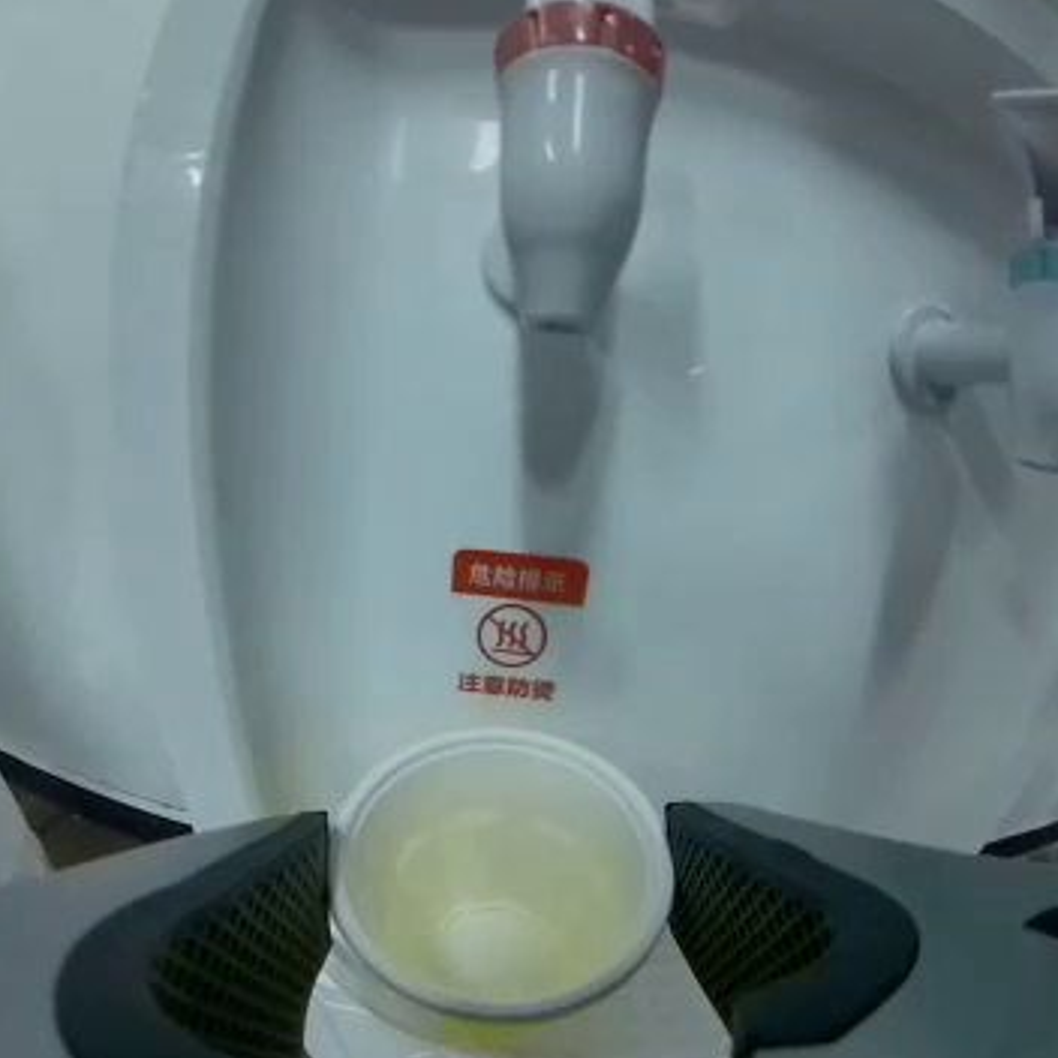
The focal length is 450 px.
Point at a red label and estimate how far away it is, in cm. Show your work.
Location: (482, 575)
Edges: (451, 569), (588, 585)
Size in the image = sqrt((588 - 451)^2 + (585 - 569)^2) = 138 px
Actual size ≈ 3.4 cm
Depth = focal length * actual size / size in the image = 450 * 3.4 / 138 = 11.1 cm
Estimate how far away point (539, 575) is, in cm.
11.1
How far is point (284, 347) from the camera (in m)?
0.085
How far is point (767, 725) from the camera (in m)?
0.124
